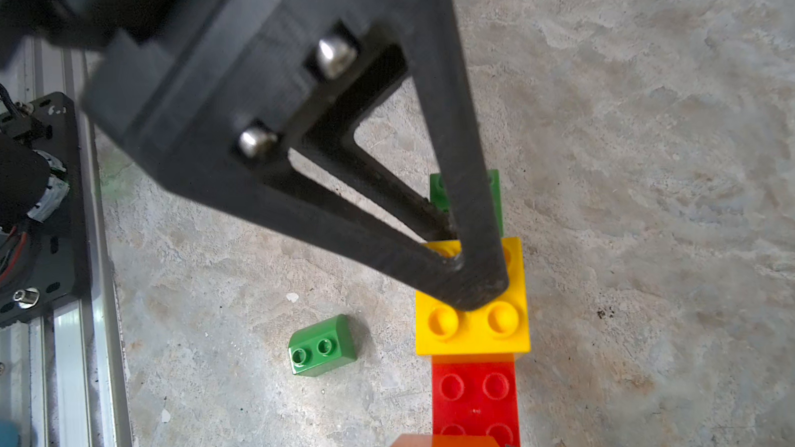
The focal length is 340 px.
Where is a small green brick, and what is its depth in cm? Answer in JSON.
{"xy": [320, 344], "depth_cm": 20.6}
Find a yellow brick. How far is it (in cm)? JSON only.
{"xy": [490, 330], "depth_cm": 9.6}
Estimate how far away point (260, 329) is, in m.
0.24
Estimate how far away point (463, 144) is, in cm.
6.8
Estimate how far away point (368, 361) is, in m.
0.23
